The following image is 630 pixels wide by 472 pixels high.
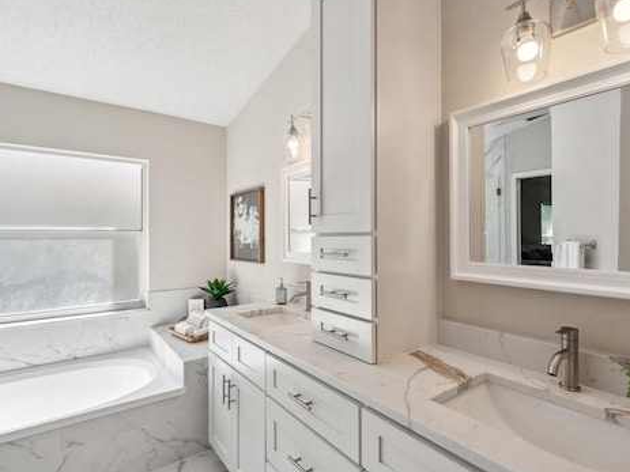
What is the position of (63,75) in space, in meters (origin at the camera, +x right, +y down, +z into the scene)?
(-1.71, -1.11, 2.52)

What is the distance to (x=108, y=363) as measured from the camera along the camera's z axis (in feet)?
9.10

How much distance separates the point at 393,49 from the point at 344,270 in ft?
2.82

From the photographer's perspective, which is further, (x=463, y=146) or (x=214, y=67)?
(x=214, y=67)

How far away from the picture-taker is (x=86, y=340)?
2.83m

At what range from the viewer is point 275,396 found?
1.48 m

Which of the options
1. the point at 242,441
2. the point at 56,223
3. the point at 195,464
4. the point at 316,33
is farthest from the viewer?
the point at 56,223

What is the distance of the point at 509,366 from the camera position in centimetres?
119

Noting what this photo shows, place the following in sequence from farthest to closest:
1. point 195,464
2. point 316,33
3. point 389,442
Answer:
point 195,464, point 316,33, point 389,442

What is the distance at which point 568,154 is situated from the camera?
1.06 meters

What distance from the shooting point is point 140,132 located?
3054 millimetres

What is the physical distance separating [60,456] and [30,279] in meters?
1.39

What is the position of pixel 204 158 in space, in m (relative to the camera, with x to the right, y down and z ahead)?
(-1.01, -0.73, 3.35)

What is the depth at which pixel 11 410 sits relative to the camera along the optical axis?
2.45m

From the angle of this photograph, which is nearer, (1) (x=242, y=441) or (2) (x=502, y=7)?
(2) (x=502, y=7)

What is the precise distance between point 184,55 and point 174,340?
2040mm

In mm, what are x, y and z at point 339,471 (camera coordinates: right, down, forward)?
(83, 741, 1118)

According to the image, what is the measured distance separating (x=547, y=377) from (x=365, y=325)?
1.99 feet

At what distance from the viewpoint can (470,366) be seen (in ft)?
3.93

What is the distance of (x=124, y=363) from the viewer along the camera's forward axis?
2.79 meters

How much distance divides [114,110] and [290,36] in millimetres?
1609

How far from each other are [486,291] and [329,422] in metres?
0.75

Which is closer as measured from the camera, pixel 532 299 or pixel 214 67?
pixel 532 299
